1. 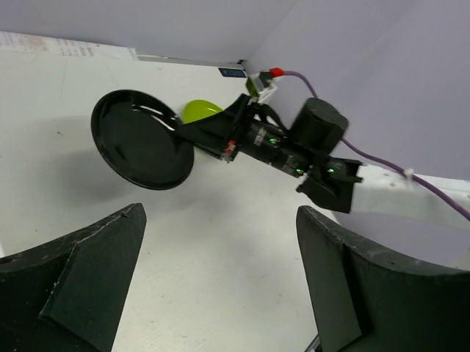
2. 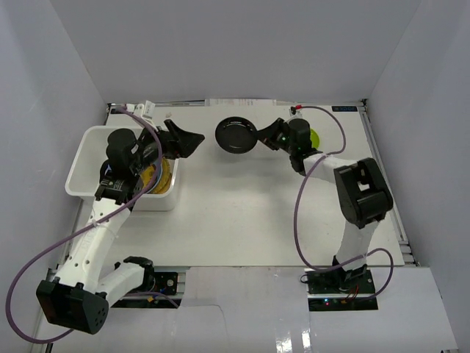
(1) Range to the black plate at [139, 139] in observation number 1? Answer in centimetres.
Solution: 39.8 cm
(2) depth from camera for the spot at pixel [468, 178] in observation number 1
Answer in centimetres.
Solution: 64.0 cm
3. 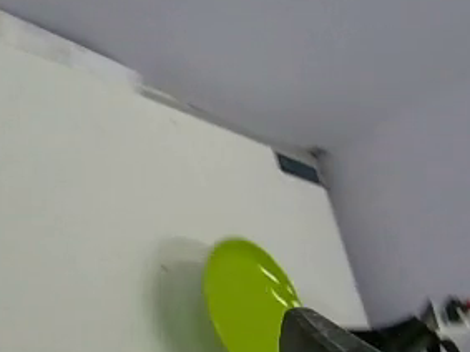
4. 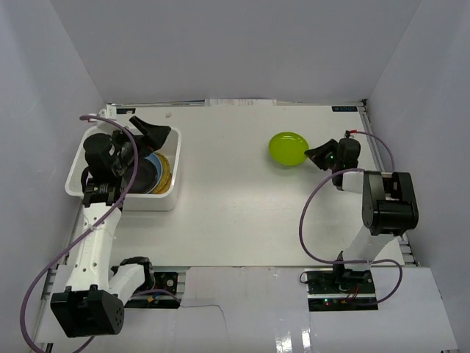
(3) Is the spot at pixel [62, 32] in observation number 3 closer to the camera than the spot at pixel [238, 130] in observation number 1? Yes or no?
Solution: No
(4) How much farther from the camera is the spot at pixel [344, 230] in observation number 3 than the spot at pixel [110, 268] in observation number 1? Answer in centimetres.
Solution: 94.0 cm
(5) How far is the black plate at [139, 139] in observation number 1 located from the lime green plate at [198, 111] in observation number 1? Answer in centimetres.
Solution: 29.2 cm
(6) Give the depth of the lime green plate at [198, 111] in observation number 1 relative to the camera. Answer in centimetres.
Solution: 66.7 cm
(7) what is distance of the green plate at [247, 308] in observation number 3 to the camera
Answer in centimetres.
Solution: 67.1 cm
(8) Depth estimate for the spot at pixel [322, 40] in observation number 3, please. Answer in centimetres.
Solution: 84.4 cm
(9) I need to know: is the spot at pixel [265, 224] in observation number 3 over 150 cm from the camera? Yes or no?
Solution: No
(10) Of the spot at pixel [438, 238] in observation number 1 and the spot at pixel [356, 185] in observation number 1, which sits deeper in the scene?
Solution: The spot at pixel [438, 238] in observation number 1
